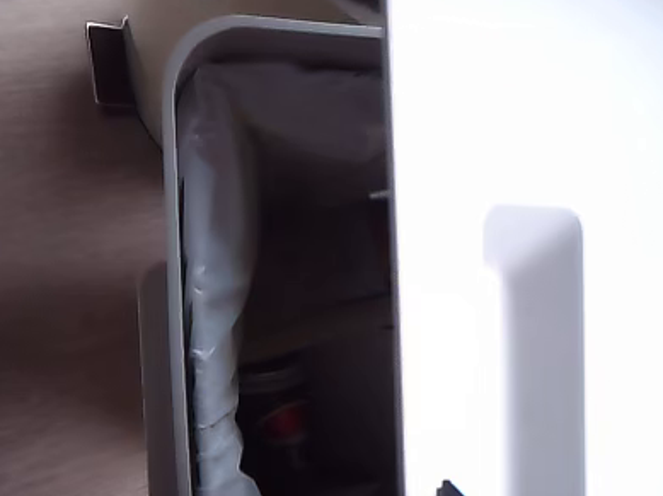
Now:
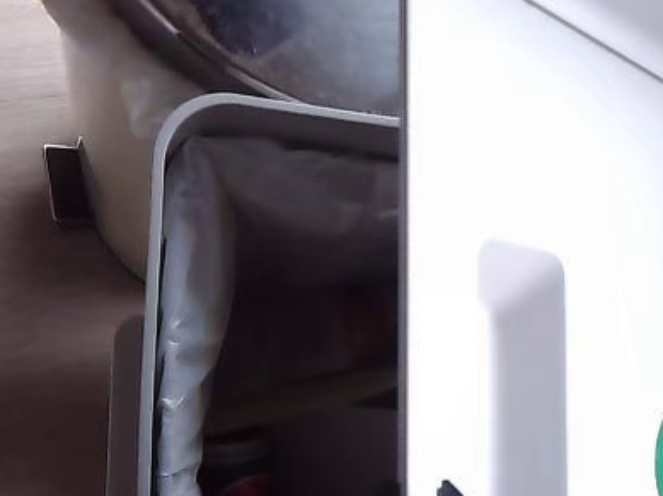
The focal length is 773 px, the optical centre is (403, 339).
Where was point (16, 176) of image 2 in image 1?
[58, 56]
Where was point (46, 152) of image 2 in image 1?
[89, 31]
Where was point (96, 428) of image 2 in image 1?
[135, 319]
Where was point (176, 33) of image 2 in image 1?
out of view
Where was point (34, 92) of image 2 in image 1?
out of view
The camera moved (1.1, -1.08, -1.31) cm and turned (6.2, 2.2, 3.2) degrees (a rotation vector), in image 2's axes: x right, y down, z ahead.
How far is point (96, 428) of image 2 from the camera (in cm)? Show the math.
Same point in image 1: (135, 319)
Lens distortion: small
Without the rotation = (135, 319) rotated by (-6.2, -2.2, -3.2) degrees = (102, 419)
Disparity in y = 419 - 428 = -9 px, too small to triangulate
Estimated depth ≈ 87.9 cm
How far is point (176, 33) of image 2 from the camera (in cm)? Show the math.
Same point in image 1: out of view, so can't triangulate
Estimated depth ≈ 29.4 cm
